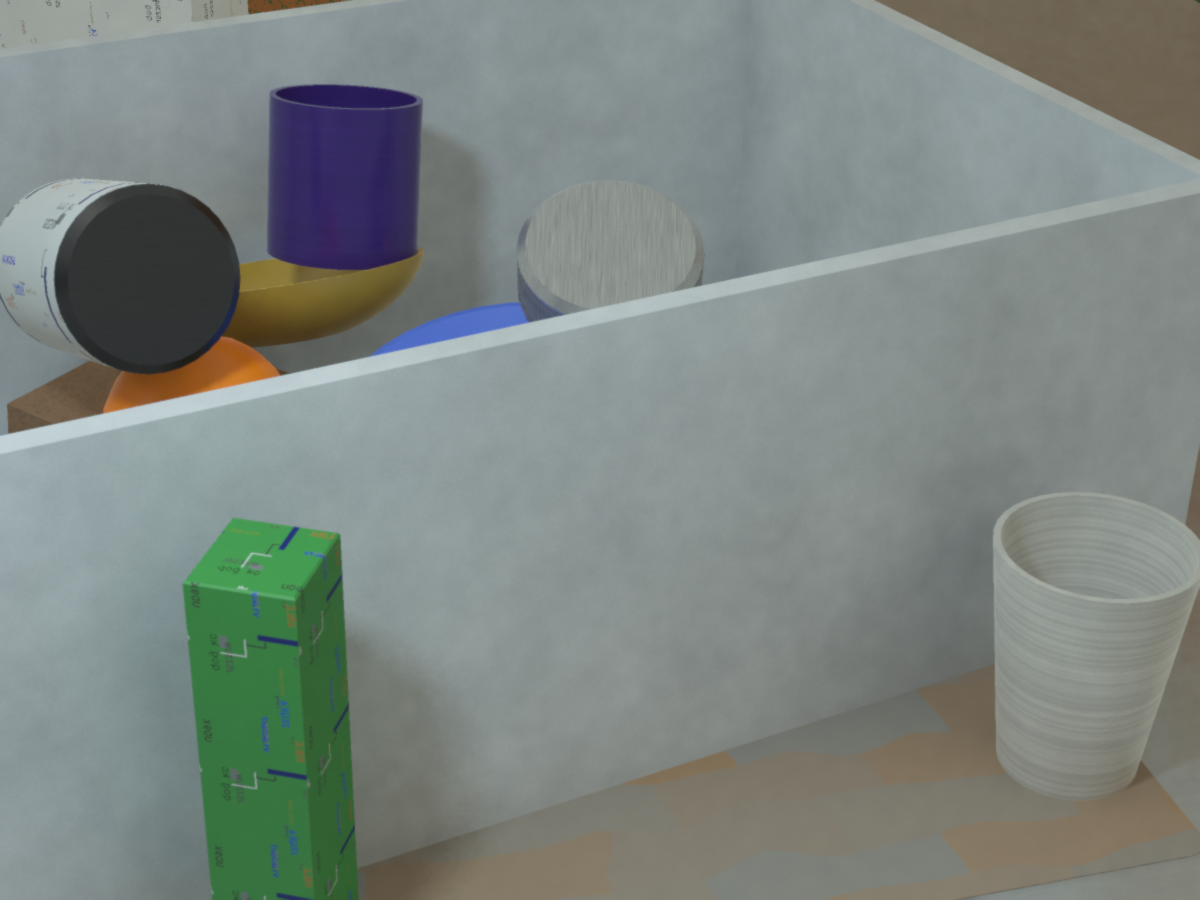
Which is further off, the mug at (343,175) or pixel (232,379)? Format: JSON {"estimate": "mug at (343,175)"}
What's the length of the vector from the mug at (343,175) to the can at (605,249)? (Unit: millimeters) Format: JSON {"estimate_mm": 142}
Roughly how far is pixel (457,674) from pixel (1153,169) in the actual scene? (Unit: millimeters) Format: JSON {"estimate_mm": 391}
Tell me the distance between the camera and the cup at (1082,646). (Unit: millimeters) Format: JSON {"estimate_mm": 850}
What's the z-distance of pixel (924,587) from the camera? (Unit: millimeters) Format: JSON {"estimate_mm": 939}
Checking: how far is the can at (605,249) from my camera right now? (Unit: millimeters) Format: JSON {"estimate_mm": 960}
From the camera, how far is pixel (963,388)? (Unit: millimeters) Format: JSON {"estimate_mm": 895}
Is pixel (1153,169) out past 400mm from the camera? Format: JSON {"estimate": true}
